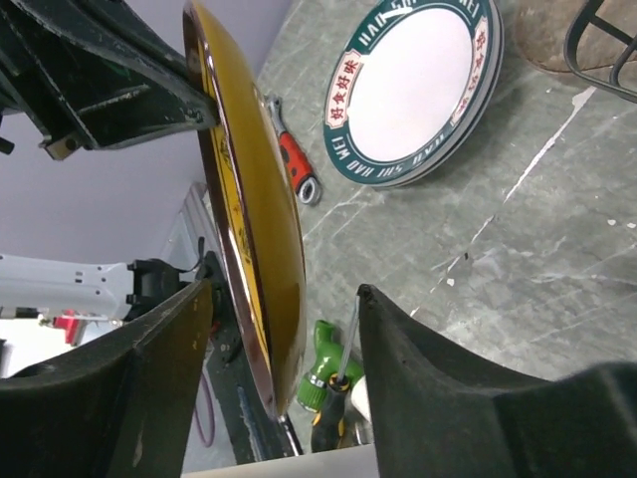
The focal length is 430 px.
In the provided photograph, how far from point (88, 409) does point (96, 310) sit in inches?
21.06

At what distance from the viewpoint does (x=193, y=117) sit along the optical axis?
0.657 ft

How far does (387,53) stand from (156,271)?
402 millimetres

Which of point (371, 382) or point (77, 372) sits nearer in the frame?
point (77, 372)

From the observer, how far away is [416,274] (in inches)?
15.35

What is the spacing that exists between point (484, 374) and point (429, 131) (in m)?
0.335

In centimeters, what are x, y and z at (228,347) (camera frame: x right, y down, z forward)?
(-12.9, 15.4, 61.3)

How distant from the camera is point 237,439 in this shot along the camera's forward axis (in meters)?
0.563

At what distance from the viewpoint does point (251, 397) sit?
0.554 m

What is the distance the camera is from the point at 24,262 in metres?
0.497

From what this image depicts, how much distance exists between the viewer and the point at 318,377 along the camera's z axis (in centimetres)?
42.3

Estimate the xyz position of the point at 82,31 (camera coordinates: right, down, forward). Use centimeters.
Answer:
(-10.6, -9.3, 18.8)

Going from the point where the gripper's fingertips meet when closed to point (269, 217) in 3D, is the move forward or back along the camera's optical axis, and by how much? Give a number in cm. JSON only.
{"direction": "back", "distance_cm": 4.0}

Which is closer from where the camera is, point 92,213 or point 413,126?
point 413,126

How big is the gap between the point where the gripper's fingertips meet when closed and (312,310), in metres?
0.352

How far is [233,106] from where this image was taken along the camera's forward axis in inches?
4.44

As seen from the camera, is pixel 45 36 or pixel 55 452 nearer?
pixel 55 452

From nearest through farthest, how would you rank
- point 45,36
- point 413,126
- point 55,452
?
point 55,452 < point 45,36 < point 413,126

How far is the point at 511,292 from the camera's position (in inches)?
12.61

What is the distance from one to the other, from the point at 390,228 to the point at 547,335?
0.171 m

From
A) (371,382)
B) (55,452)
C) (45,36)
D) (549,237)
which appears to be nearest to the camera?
(55,452)

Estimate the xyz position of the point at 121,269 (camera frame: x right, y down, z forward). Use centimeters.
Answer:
(-26.2, 4.0, 56.3)

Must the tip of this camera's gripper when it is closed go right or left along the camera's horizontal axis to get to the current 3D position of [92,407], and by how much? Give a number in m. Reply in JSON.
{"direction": "left", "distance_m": 0.022}

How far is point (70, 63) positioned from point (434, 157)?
263 mm

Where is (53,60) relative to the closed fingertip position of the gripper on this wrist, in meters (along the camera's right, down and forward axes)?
(-0.116, -0.104, 0.052)

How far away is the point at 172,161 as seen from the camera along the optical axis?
2.679 ft

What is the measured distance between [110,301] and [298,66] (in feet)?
1.349
